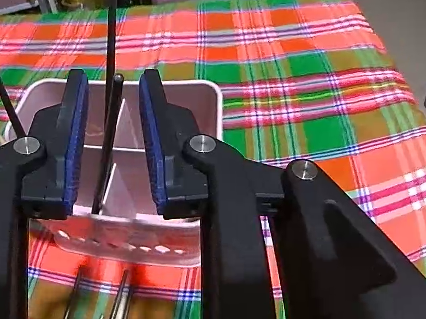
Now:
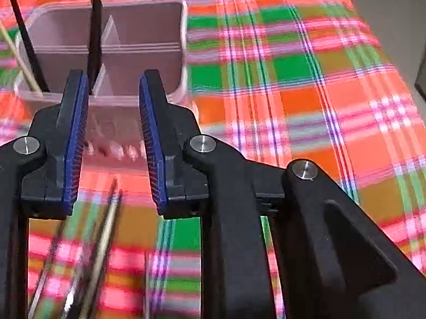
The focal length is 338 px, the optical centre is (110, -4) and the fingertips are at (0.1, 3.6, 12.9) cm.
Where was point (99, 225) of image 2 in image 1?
[109, 316]
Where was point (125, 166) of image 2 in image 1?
[135, 255]
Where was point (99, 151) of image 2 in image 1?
[108, 245]
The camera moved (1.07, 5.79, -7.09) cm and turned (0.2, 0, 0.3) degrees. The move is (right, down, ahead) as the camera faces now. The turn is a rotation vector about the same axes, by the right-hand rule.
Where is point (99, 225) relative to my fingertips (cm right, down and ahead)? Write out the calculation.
Same point in image 1: (109, 316)
Lens distortion: too large to triangulate
Depth ≈ 25.1 cm
Right of the camera ≈ -1.0 cm
Down from the camera ≈ 20.6 cm
Offset = (right, down, depth) − fingertips = (-1.0, 20.6, 25.1) − (0.1, 3.6, 12.9) = (-1.1, 17.0, 12.2) cm
Between the fingers? no
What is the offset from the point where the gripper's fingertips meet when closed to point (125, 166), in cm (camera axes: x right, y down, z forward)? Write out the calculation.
Same point in image 1: (135, 255)
Lens distortion: too large to triangulate
Depth ≈ 29.4 cm
Right of the camera ≈ 1.4 cm
Down from the camera ≈ 16.3 cm
Offset = (right, down, depth) − fingertips = (1.4, 16.3, 29.4) − (0.1, 3.6, 12.9) = (1.3, 12.7, 16.5) cm
Between the fingers? no
